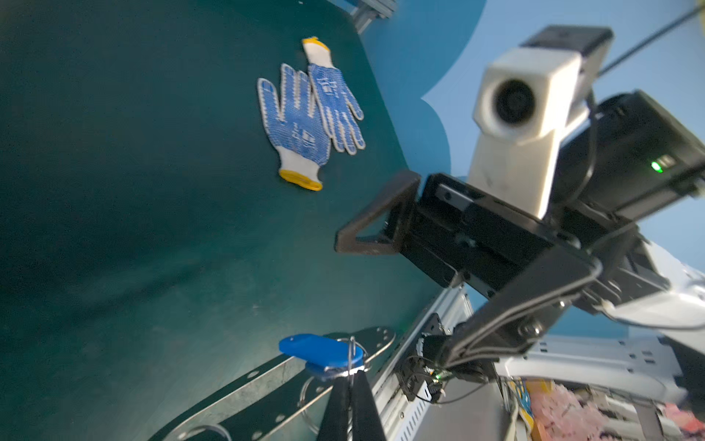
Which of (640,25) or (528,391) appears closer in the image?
(640,25)

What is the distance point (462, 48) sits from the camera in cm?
56.8

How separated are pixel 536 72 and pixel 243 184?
31.7cm

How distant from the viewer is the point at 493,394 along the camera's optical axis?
72.5 cm

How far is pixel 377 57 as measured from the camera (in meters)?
0.677

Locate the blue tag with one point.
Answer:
(320, 349)

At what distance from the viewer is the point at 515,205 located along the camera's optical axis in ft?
0.492

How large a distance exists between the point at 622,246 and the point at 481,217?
0.362 feet

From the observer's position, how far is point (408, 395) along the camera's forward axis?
0.451 metres

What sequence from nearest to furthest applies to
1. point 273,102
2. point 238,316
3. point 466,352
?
1. point 466,352
2. point 238,316
3. point 273,102

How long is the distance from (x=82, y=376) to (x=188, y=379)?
0.257 feet

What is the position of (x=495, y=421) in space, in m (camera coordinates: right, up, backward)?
(0.421, -0.459, -0.695)

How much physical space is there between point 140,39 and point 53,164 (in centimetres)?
17.1

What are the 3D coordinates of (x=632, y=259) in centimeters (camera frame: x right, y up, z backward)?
(22.0, -0.9, -18.9)

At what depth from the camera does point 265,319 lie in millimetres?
312

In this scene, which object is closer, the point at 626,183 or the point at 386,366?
the point at 626,183

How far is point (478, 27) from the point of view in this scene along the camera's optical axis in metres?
0.540

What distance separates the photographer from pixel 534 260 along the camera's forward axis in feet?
0.443
